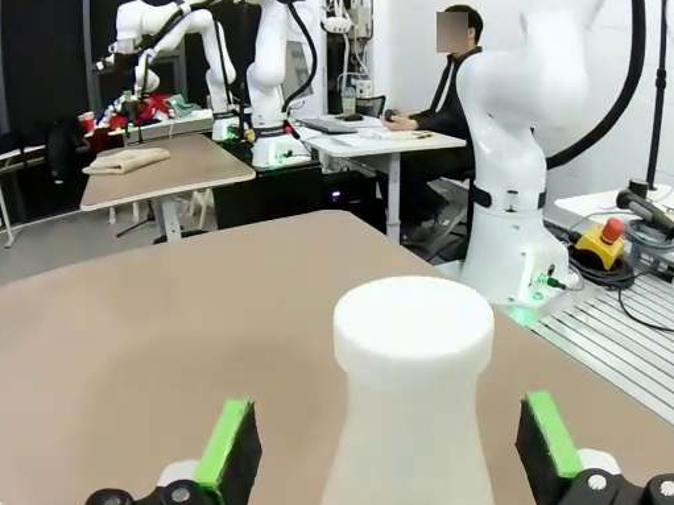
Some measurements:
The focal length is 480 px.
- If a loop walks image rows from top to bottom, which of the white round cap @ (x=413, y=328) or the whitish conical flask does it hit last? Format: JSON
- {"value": "the whitish conical flask"}
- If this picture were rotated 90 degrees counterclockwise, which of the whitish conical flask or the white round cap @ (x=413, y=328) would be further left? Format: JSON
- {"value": "the white round cap"}
